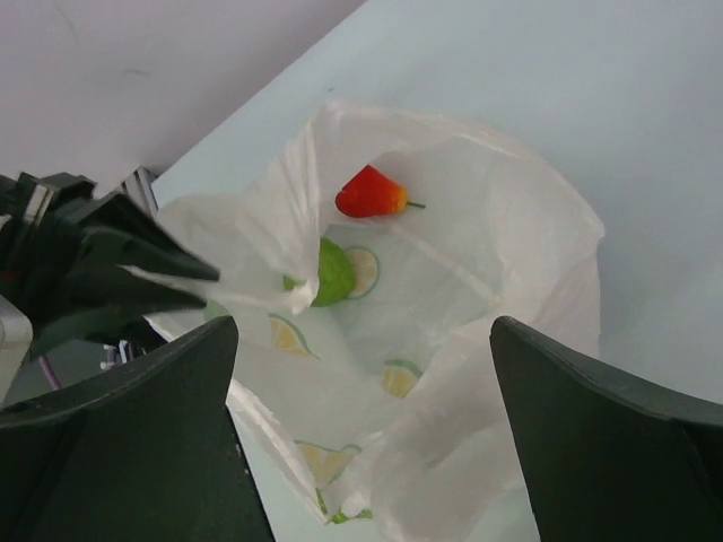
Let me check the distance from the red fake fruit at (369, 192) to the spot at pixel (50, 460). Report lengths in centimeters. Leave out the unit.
45.2
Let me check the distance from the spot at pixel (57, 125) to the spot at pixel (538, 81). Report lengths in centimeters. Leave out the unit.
66.3
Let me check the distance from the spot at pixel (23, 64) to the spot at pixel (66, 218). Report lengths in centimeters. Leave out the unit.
53.1
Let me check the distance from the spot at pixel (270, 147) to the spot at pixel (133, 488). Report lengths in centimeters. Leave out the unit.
61.9
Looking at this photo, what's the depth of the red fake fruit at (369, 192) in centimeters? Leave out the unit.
49.6
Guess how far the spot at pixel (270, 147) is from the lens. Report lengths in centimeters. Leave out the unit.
65.2
